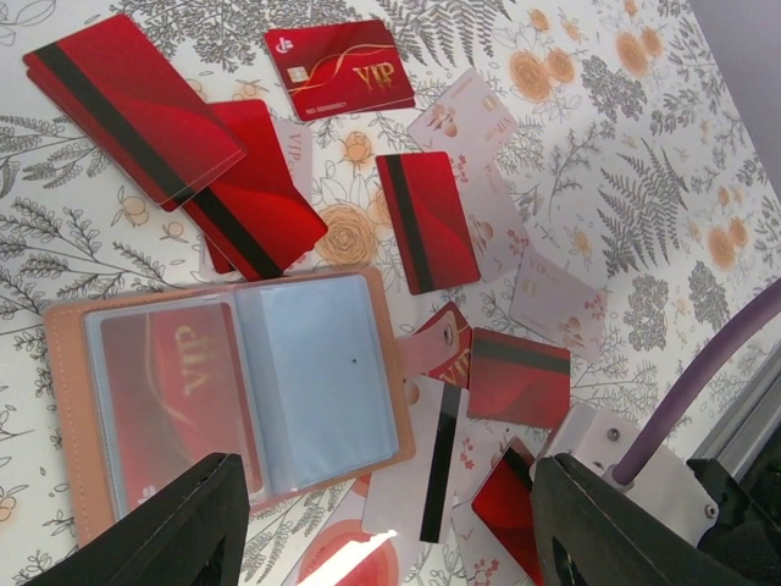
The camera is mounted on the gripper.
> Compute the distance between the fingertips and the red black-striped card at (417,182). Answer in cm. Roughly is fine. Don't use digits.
twenty-five centimetres
